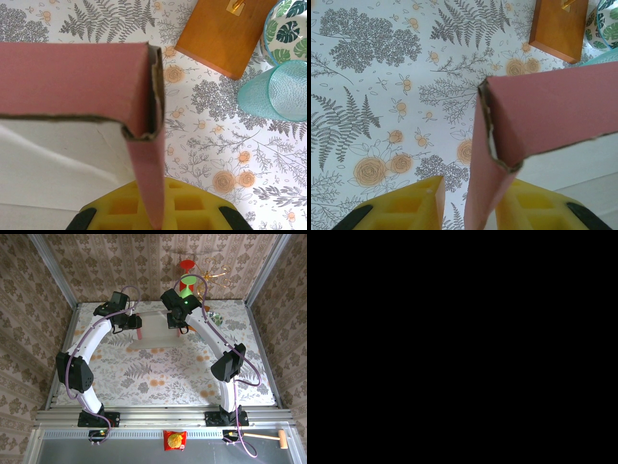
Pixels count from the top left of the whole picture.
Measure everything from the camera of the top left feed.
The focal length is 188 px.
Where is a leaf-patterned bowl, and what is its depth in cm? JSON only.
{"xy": [285, 29], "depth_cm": 31.7}
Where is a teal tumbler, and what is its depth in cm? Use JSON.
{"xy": [278, 91], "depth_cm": 29.8}
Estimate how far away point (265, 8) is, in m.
0.31
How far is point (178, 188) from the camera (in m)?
0.08
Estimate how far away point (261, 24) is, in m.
0.31
